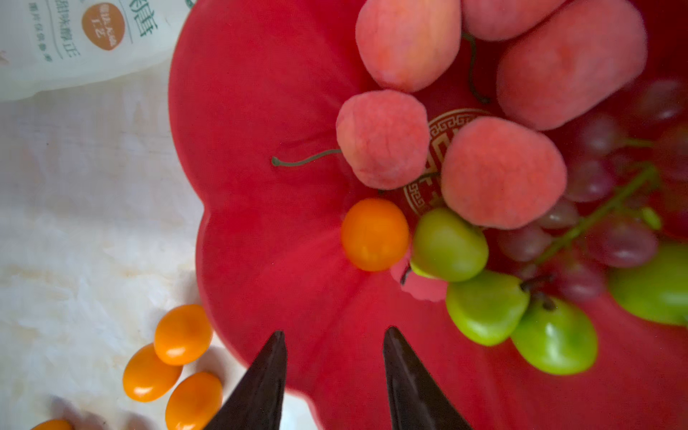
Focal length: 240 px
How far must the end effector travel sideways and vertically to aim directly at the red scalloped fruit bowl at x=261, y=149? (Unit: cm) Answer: left by 3.4 cm, up by 5.8 cm
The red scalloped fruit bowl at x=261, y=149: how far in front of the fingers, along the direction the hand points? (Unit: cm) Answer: 5.3 cm
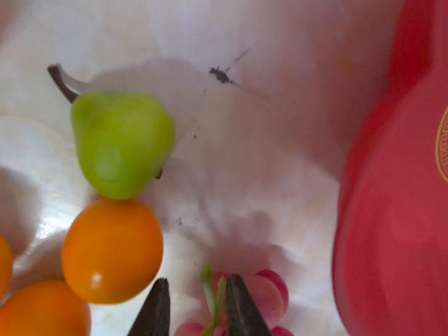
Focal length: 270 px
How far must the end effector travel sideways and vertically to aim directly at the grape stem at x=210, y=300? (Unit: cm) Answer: right by 0.6 cm, down by 1.8 cm
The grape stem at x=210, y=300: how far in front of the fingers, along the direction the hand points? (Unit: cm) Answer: 0.9 cm
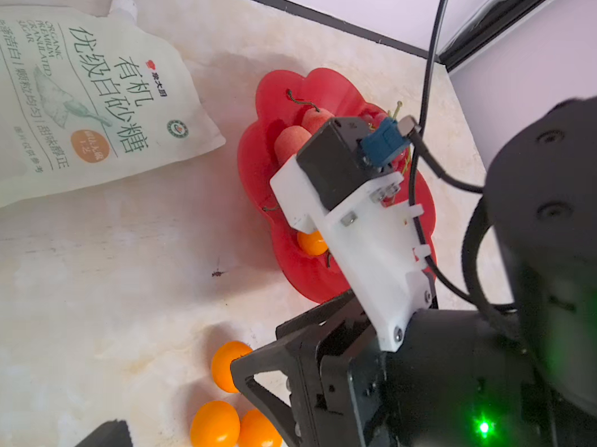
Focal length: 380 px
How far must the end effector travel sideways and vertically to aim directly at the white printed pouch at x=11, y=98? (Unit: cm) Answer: left by 18.8 cm, up by 4.7 cm
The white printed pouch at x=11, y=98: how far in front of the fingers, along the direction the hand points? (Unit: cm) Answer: 19.5 cm
